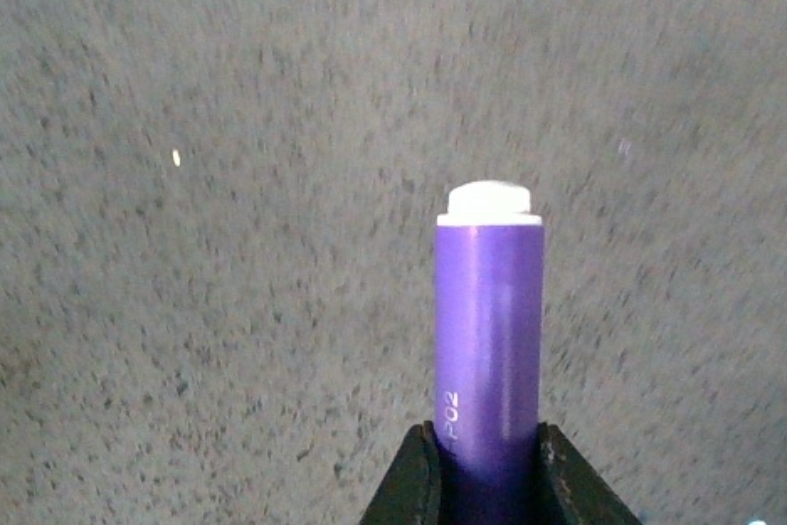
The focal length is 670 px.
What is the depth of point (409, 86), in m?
0.238
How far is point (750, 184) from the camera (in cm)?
25.0
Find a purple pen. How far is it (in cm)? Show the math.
Position in the image: (490, 241)
Opposite edges: (439, 442), (533, 444)
Size in pixels = √((533 - 439)² + (444 - 442)²) = 94 px
Physical size ≈ 1.3 cm
Depth = focal length × physical size / size in pixels = 670 × 1.3 / 94 = 9.3 cm
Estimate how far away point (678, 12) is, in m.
0.270
